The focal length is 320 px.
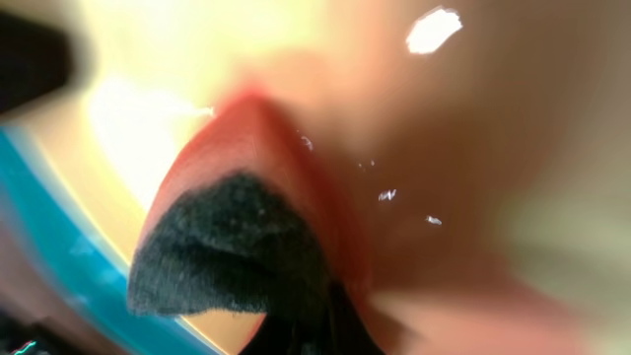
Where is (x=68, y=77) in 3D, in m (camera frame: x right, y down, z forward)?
(-0.077, -0.031, 0.100)

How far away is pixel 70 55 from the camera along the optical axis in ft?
0.312

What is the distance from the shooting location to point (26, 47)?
0.085 m

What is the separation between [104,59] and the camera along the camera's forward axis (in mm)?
94

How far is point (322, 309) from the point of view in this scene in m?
0.080

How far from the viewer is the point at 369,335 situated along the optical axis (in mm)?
61

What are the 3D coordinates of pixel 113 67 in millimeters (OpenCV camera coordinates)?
(-60, -33, 95)

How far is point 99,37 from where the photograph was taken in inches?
3.54

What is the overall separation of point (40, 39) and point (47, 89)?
1.6 cm

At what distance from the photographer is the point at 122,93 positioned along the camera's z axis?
0.100 metres

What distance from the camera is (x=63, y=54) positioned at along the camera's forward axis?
0.308 ft

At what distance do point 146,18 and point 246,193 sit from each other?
2.04 inches

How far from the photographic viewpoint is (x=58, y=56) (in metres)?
0.093

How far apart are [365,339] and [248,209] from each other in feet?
0.144

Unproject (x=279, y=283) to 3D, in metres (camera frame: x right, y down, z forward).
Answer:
(-0.009, 0.028, 0.083)
